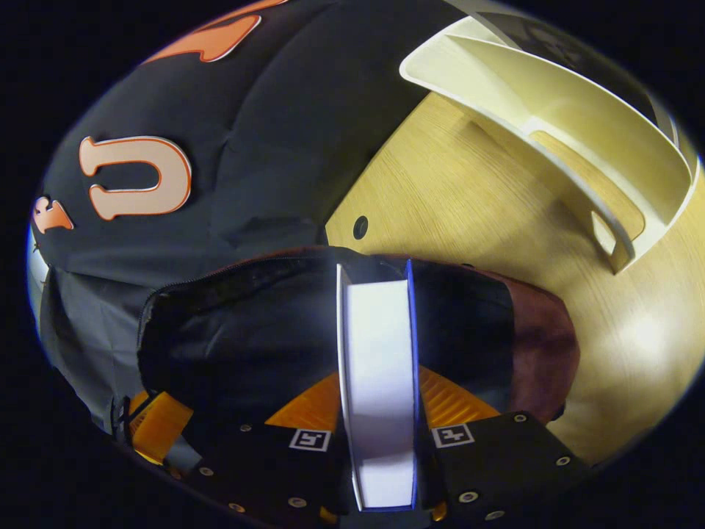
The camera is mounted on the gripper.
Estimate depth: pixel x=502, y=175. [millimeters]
236 millimeters
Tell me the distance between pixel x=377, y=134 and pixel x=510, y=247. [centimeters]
37.2 centimeters
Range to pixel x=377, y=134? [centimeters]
42.3 centimeters
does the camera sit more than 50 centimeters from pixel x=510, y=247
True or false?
false
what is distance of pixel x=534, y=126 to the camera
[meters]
0.170 meters
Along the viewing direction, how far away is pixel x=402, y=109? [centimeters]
37.5 centimeters
